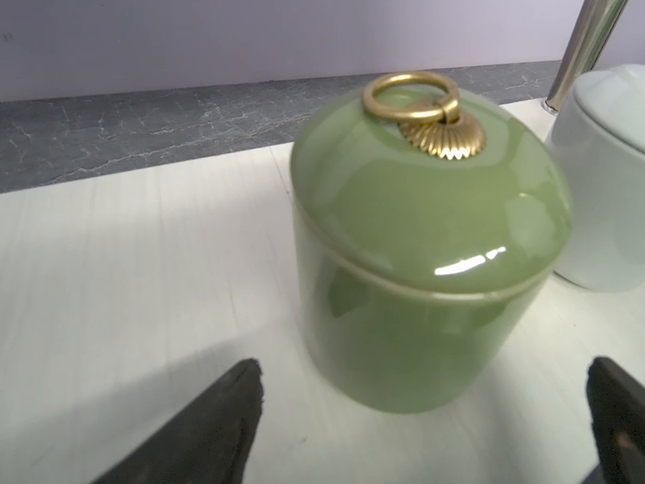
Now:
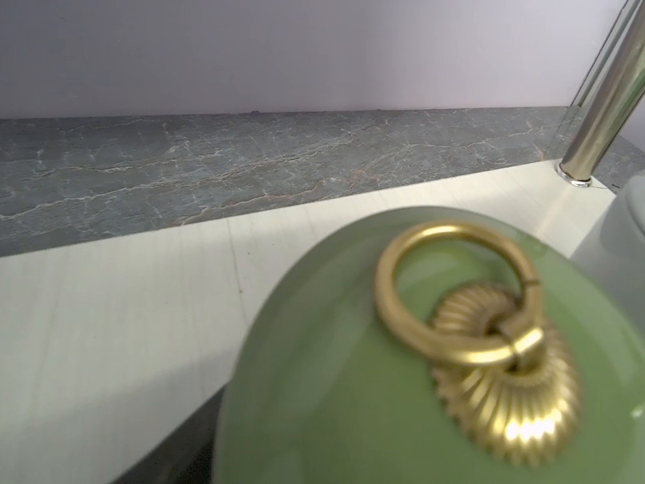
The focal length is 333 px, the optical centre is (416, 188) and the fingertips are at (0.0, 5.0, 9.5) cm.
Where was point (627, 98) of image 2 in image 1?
[601, 30]
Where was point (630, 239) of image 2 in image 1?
[577, 121]
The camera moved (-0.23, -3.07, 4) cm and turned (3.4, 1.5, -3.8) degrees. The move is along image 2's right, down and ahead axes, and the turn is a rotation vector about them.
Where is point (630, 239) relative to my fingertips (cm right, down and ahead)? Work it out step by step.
Match in image 1: (577, 121)
Lens distortion: small, but non-square pixels can throw off triangulation
Depth ≈ 10.0 cm
Right of the camera = (x - centre x) × depth / focal length = (630 - 416) × 10.0 / 333 = 6.4 cm
Down from the camera = (y - centre y) × depth / focal length = (239 - 188) × 10.0 / 333 = 1.5 cm
From the fingertips = (right, down, depth) - fingertips = (6.4, 1.5, 10.0) - (0.0, 5.0, 9.5) = (6.4, -3.5, 0.5) cm
Between the fingers? no
